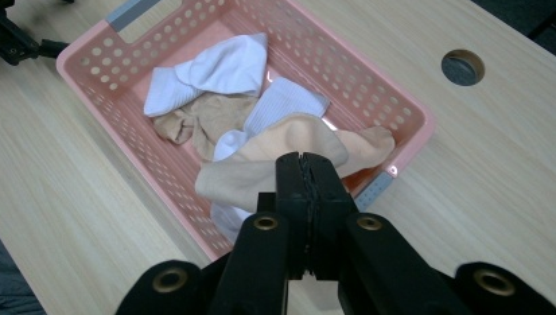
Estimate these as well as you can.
Relative to the camera, point x=240, y=218 sits at a depth of 30 cm.
Comparing how far point x=136, y=34 and point x=101, y=185 are from the camera, the farther is point x=136, y=34.
With point x=279, y=230 set to zero depth, point x=97, y=158 sits at 26 cm.
Looking through the camera, point x=217, y=47 is about 34 cm away.
Point x=517, y=18 and point x=217, y=47 sit about 131 cm from each other.
